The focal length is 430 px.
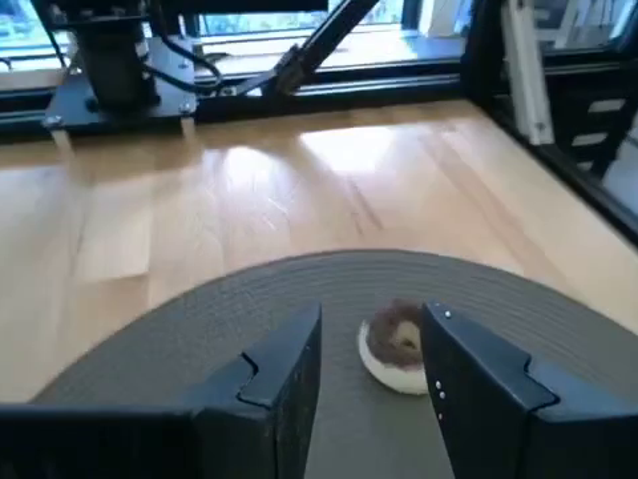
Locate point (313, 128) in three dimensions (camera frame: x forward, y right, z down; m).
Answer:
(0.407, -0.005, -0.104)

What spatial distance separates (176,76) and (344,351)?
0.316 meters

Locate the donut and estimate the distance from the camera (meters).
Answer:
(395, 349), 0.211 meters

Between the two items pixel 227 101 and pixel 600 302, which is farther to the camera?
pixel 227 101

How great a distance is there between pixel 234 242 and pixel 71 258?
4.09 inches

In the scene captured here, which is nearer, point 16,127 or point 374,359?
point 374,359

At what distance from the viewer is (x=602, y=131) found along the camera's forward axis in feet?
1.682

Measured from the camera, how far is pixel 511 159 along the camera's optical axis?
0.372m

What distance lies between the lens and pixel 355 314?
246mm

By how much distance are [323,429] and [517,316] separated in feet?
0.427

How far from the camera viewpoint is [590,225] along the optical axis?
0.306 metres

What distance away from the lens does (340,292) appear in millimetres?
259

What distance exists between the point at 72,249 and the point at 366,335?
20.2 centimetres

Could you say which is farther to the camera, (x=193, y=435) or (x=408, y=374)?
(x=408, y=374)

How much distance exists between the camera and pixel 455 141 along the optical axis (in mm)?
392

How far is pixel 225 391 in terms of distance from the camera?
61 millimetres

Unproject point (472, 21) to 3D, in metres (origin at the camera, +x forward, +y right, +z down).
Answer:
(0.421, 0.153, -0.216)

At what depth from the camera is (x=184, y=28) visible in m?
0.606
